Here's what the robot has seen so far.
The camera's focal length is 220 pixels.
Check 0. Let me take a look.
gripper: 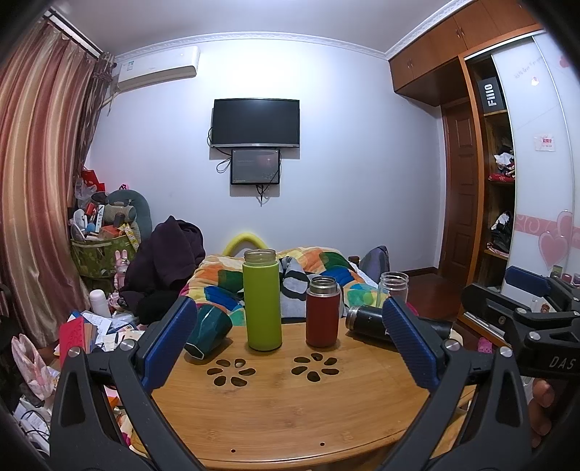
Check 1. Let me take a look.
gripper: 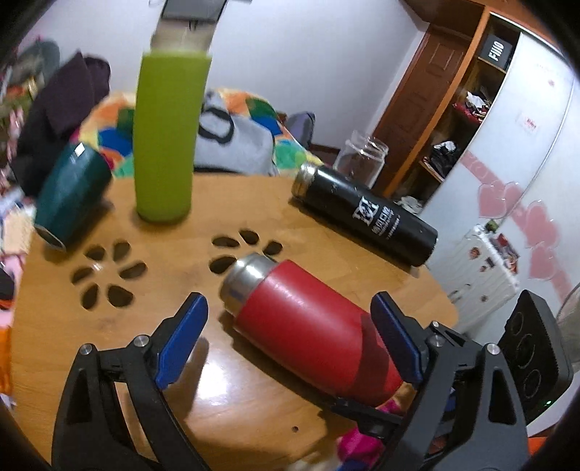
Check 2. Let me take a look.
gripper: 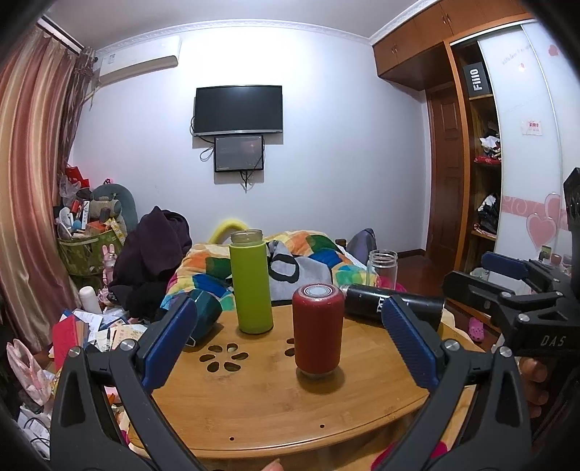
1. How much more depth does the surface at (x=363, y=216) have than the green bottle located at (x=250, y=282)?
around 70.5 in
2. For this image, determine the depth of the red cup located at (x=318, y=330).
around 9.1 in
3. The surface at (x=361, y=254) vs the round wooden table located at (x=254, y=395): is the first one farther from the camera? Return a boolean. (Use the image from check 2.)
true
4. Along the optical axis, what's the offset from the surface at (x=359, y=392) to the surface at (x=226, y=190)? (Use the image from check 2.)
around 61.9 in
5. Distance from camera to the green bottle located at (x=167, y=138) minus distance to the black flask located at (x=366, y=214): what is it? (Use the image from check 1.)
around -4.4 in
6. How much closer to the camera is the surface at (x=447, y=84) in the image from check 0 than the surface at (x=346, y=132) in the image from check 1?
34.0 in
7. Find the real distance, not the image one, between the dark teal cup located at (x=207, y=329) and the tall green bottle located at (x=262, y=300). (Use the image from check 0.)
around 4.3 in
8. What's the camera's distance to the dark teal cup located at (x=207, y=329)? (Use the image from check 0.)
around 13.2 in
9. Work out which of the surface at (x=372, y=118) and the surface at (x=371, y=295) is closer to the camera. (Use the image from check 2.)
the surface at (x=371, y=295)
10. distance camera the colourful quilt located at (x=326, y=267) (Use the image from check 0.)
around 41.3 in
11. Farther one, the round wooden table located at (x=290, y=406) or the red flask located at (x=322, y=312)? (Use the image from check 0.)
the red flask
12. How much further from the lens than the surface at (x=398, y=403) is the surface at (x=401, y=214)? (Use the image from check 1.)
around 4.8 in
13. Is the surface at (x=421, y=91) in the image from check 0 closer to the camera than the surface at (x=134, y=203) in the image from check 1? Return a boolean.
false
